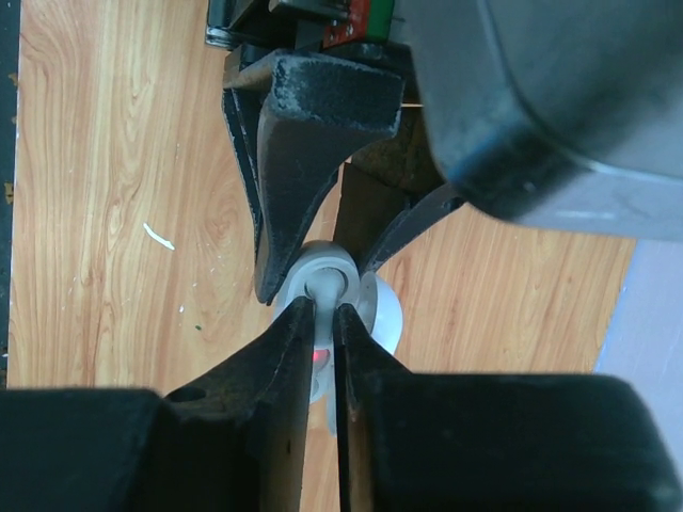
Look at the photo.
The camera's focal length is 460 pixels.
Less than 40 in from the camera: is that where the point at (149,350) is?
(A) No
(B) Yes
B
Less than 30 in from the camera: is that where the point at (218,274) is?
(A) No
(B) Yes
B
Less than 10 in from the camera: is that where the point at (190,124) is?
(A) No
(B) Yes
A
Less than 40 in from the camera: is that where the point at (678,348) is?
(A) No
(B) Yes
B
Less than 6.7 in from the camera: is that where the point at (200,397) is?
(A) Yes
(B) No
A
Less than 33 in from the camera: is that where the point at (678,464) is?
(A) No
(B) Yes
B
